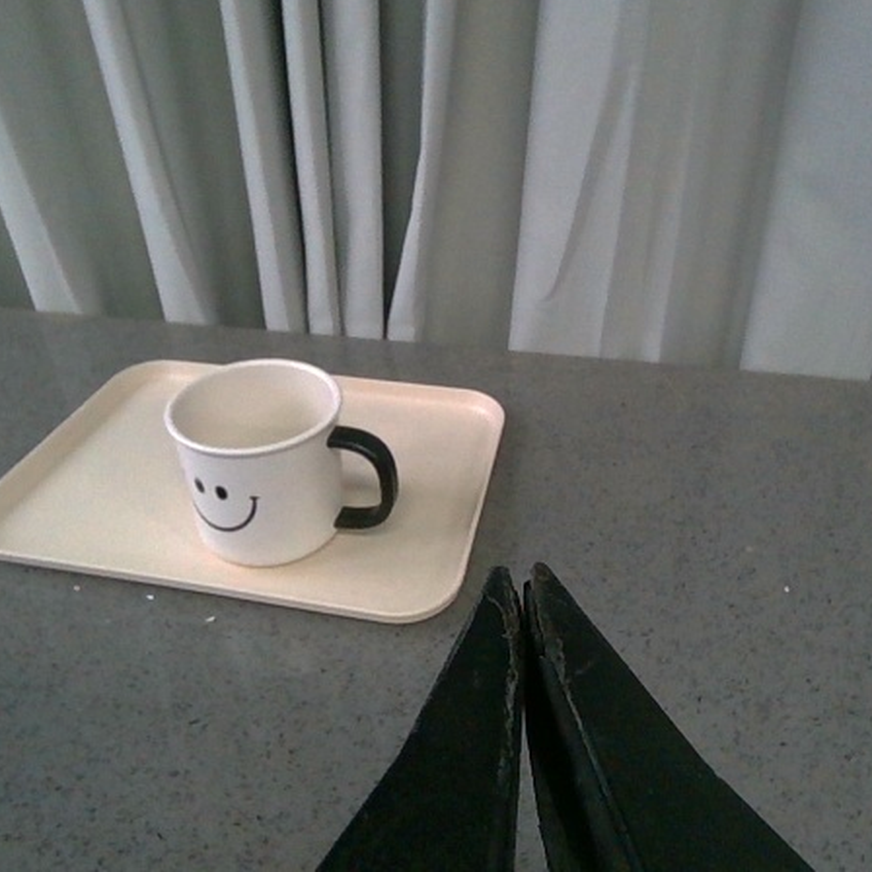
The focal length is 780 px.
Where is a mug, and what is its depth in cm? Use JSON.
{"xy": [287, 491], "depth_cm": 41.3}
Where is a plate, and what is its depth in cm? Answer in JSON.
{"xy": [96, 501], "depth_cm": 49.8}
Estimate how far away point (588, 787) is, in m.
0.068
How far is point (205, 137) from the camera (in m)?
0.642
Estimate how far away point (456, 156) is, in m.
0.597
